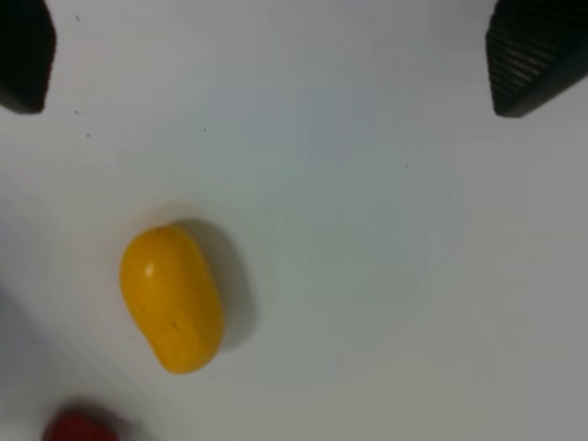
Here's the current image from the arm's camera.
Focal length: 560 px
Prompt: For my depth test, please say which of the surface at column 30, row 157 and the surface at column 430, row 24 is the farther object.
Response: the surface at column 30, row 157

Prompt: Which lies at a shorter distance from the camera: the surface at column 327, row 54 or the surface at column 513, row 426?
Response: the surface at column 327, row 54

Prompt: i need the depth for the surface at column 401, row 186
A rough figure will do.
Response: 38 cm

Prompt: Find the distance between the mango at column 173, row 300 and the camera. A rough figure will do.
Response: 36 cm

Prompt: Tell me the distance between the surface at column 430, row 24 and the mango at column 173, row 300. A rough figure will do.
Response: 23 cm

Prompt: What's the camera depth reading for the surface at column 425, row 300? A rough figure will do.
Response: 42 cm

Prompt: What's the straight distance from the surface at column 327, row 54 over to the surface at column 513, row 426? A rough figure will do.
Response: 35 cm

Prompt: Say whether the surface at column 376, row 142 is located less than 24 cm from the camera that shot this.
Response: no

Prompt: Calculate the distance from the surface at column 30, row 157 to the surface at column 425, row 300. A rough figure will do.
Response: 30 cm

